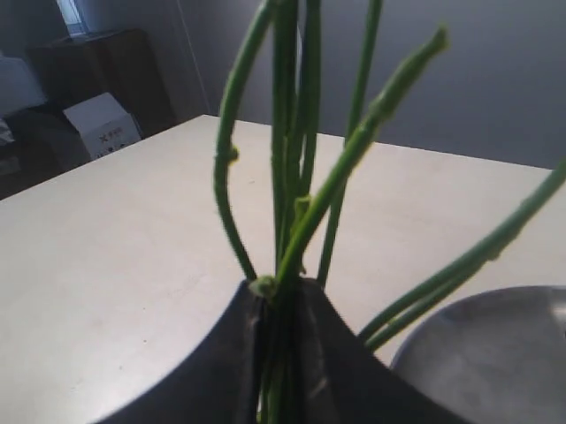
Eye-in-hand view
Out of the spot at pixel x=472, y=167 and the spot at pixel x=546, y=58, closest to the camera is the spot at pixel x=472, y=167.
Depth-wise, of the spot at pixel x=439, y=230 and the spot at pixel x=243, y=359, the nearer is the spot at pixel x=243, y=359.
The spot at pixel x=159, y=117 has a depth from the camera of 2078 mm.
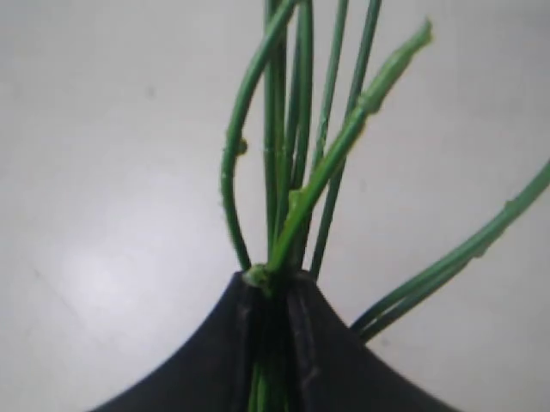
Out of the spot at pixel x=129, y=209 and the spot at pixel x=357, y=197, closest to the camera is the spot at pixel x=357, y=197.
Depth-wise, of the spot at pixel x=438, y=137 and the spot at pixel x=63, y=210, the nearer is the spot at pixel x=438, y=137.
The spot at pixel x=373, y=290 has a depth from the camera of 269 mm.
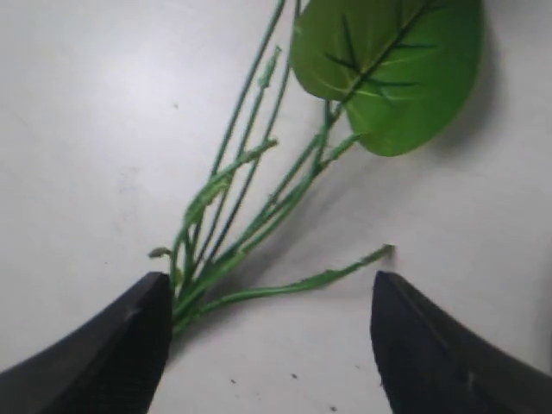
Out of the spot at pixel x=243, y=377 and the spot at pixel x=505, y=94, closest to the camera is the spot at pixel x=505, y=94.
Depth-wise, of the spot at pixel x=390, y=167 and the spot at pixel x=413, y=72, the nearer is the spot at pixel x=413, y=72.
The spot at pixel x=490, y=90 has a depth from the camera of 192 mm.
